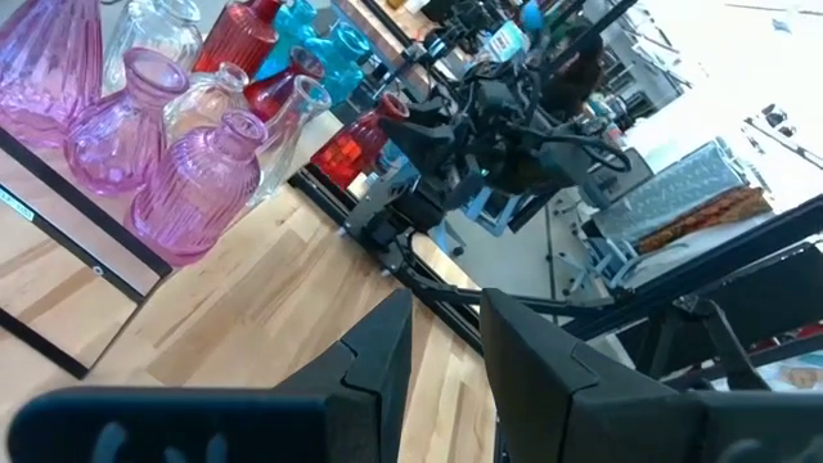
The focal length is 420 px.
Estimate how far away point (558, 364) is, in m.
0.07
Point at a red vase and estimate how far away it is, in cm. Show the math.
Pixel: (347, 156)
Edges: (328, 175), (404, 104)
Span in pixels = √((404 − 328)² + (175 − 104)²) = 104 px
Real span ≈ 11.7 cm
Depth = focal length × real span / span in pixels = 420 × 11.7 / 104 = 47.2 cm
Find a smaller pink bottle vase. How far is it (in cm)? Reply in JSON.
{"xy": [116, 140], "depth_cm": 27.8}
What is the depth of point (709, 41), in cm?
517.9
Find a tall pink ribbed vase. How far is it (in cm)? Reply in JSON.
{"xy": [49, 31], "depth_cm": 25.2}
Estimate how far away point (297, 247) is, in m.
0.63
